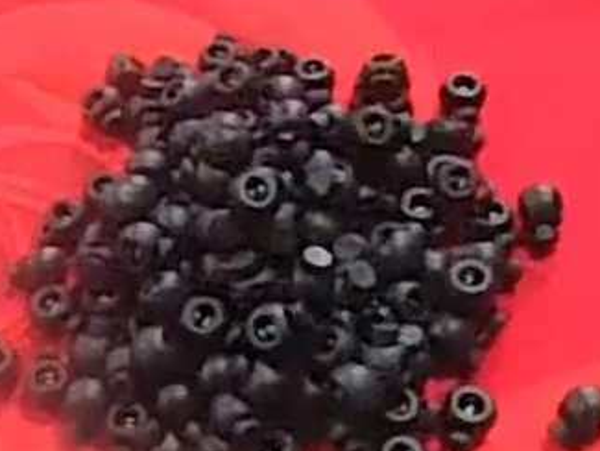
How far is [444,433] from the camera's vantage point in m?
0.352

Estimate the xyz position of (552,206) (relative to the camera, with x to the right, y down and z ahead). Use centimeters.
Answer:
(7.9, -0.6, 39.3)

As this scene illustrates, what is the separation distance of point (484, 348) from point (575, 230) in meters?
0.053

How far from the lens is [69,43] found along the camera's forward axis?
0.444 metres

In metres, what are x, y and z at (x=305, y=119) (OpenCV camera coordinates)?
(0.002, -0.034, 0.389)

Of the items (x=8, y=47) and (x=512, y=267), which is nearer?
(x=512, y=267)

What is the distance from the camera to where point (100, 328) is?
0.365 metres

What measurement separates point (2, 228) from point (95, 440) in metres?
0.087

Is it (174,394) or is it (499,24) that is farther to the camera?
(499,24)

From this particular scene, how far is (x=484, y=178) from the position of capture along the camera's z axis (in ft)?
1.275

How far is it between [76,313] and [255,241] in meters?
0.062

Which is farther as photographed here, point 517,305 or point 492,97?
point 492,97

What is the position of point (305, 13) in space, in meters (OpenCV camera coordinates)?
(0.002, -0.077, 0.447)

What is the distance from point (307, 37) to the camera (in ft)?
1.442

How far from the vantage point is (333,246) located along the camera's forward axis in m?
0.365

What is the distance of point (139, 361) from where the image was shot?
0.351 meters

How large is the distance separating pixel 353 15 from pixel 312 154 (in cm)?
8.2

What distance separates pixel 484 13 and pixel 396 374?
0.522ft

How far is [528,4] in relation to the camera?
1.468 ft

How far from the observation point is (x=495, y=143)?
415mm

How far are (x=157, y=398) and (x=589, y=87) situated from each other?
7.36 inches
